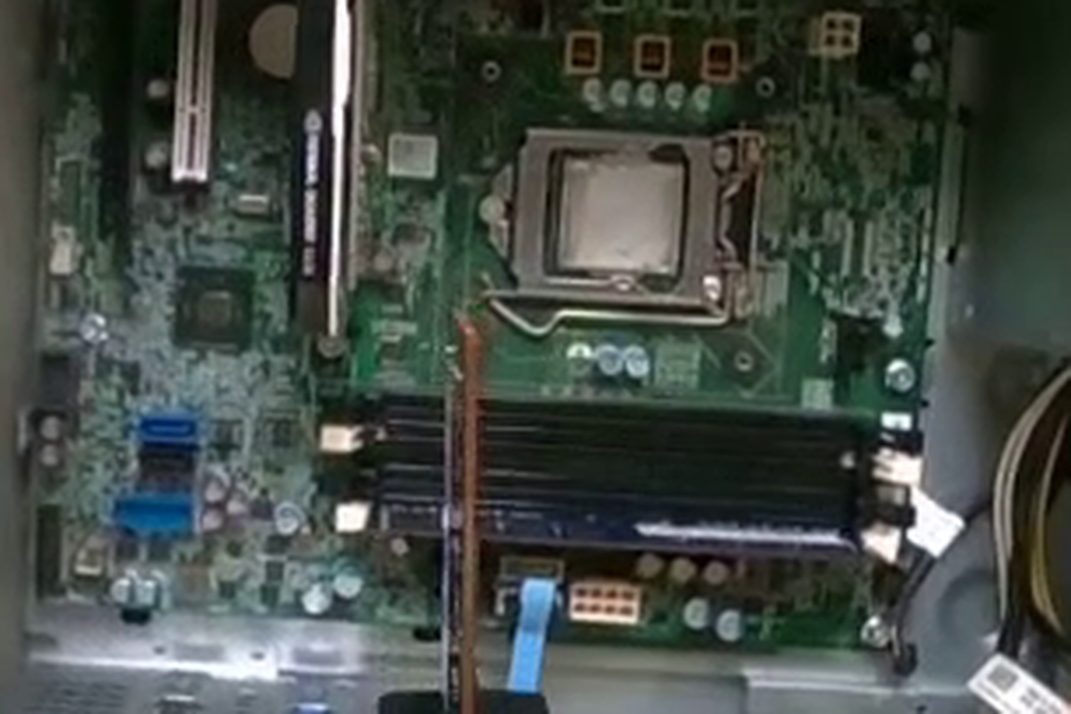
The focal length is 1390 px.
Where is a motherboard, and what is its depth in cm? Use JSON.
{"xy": [614, 68], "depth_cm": 37.7}
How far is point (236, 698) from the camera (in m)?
0.385
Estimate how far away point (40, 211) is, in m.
0.382
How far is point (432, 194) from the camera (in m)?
0.381
